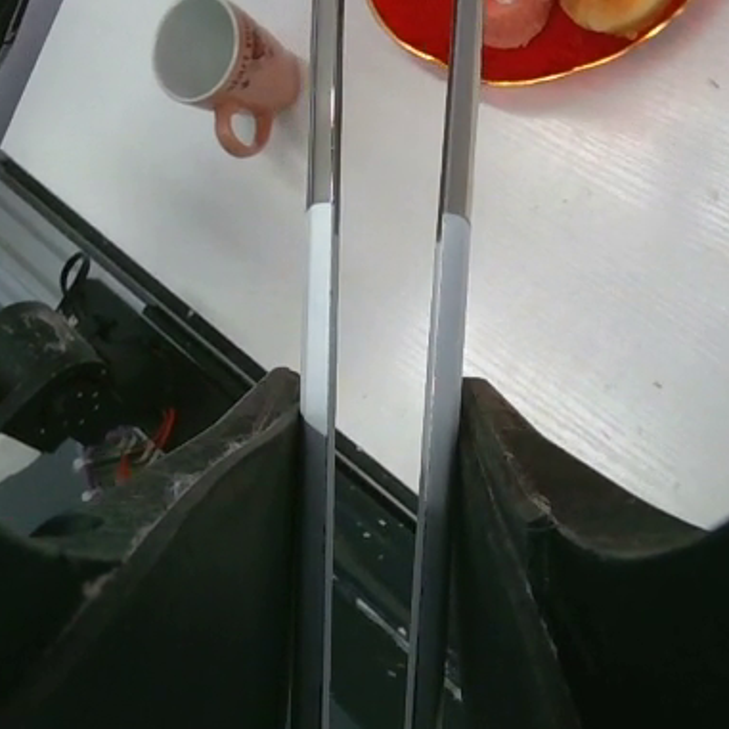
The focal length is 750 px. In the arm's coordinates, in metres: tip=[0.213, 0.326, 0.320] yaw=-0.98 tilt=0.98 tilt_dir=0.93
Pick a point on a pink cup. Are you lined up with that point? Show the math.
Pink cup: pixel (198, 58)
Going straight down, the gripper lands at: (626, 345)
Gap right in the picture ~ -0.260 m
Gap up in the picture ~ 0.185 m
Picture right, in the arm's axes = (cos(yaw), sin(yaw)) = (cos(-0.98), sin(-0.98)) = (0.557, -0.830)
Picture up, in the arm's axes = (-sin(yaw), cos(yaw)) = (0.830, 0.557)
Move = gap right * picture right + gap up * picture up = -0.260 * (0.557, -0.830) + 0.185 * (0.830, 0.557) = (0.009, 0.319) m
Goal = tip + move = (0.213, 0.326) + (0.009, 0.319) = (0.222, 0.645) m
Length of the move = sqrt(0.009**2 + 0.319**2) = 0.319 m
Lined up (within 0.02 m)? 0.319 >= 0.02, so no
